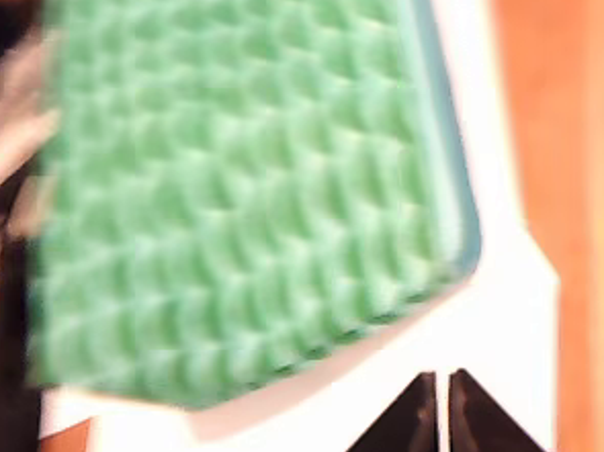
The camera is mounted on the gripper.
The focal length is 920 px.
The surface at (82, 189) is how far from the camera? The camera is 31.5 centimetres from the surface at (82, 189).
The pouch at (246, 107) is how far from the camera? The camera is 29.7 centimetres from the pouch at (246, 107).
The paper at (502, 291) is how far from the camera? The camera is 25.4 centimetres from the paper at (502, 291).
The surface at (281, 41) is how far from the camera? The camera is 30.1 centimetres from the surface at (281, 41).
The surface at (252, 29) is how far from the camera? The camera is 30.8 centimetres from the surface at (252, 29).
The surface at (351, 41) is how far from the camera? The camera is 28.8 centimetres from the surface at (351, 41).
